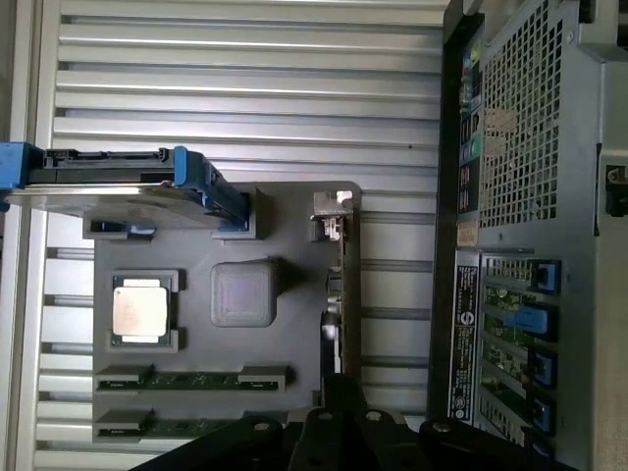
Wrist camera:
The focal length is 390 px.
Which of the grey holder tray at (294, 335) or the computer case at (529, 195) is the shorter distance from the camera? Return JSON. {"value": "computer case"}
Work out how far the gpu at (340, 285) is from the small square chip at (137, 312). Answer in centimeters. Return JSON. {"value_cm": 16.3}
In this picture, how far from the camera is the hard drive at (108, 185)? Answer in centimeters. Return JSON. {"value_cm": 16.4}
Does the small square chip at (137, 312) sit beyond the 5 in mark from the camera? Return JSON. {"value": true}
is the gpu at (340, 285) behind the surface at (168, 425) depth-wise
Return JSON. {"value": false}
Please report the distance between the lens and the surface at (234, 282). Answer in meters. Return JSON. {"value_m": 0.171}
